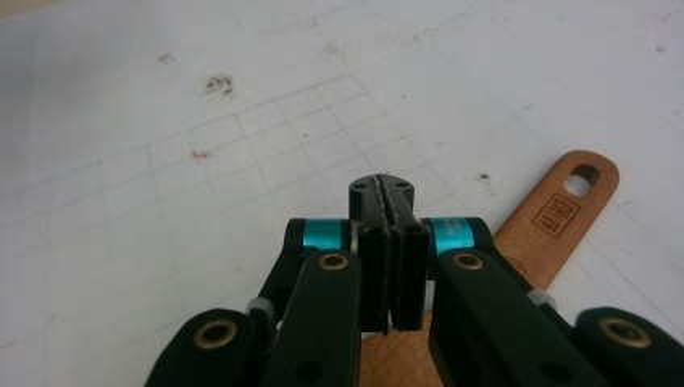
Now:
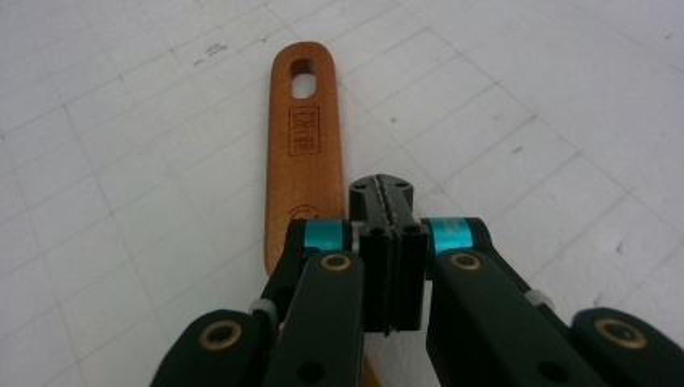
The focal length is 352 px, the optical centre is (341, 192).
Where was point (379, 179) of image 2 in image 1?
on the gripper
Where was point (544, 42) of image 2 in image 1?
out of view
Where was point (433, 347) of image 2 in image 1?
on the gripper
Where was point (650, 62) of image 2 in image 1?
out of view
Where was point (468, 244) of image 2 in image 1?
on the gripper
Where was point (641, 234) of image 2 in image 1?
out of view
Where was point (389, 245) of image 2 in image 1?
on the gripper
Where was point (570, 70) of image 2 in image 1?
out of view
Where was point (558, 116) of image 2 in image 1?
out of view
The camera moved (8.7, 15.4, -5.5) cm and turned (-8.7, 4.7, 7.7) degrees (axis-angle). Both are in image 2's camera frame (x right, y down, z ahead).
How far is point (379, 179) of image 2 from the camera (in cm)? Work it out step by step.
In image 1: it moves with the camera, so can't triangulate
Depth: about 9.4 cm
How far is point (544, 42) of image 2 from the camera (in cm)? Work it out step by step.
In image 1: out of view, so can't triangulate
Depth: about 14.5 cm
